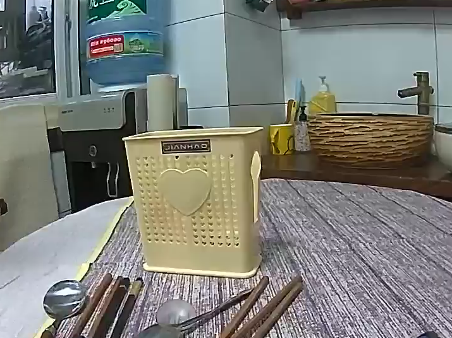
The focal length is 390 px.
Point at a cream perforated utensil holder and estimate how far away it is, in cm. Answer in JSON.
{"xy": [197, 204], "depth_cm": 39.2}
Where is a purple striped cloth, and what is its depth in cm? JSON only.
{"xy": [377, 323], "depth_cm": 30.9}
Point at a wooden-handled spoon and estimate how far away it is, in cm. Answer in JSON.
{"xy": [64, 299], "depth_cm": 33.7}
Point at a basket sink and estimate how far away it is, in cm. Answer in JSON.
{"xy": [371, 137], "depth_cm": 93.0}
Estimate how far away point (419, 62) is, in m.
1.160
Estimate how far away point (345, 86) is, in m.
1.309
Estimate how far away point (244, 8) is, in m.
1.129
